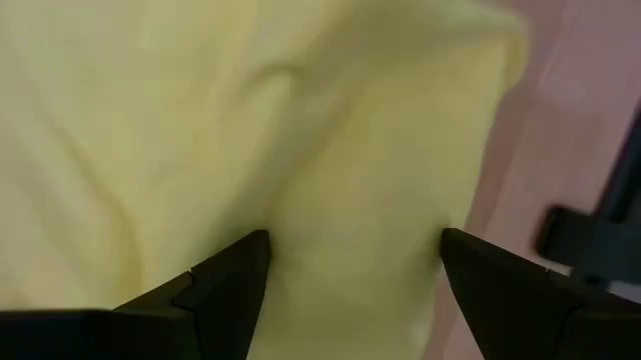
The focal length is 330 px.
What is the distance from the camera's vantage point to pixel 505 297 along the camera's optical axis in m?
0.074

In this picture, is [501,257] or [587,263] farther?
[587,263]

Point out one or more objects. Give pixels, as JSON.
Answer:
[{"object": "yellow cloth", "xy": [201, 120]}]

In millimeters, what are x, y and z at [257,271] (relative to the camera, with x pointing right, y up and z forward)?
(-19, -25, 93)

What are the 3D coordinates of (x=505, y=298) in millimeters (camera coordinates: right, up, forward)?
(42, -27, 74)

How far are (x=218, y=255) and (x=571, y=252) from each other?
158 millimetres

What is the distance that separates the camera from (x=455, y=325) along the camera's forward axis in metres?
0.163

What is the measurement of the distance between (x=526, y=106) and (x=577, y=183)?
0.144 feet

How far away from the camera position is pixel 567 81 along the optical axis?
14.2cm

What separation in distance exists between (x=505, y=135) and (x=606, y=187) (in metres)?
0.054

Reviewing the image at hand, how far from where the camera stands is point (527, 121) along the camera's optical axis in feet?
0.477

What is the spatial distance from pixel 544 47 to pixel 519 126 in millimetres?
35

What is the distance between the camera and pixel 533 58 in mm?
141

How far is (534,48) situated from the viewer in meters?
0.140

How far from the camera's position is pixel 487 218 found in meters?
0.153

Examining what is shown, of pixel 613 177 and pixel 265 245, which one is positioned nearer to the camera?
pixel 265 245

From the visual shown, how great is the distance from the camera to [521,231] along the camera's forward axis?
0.154m
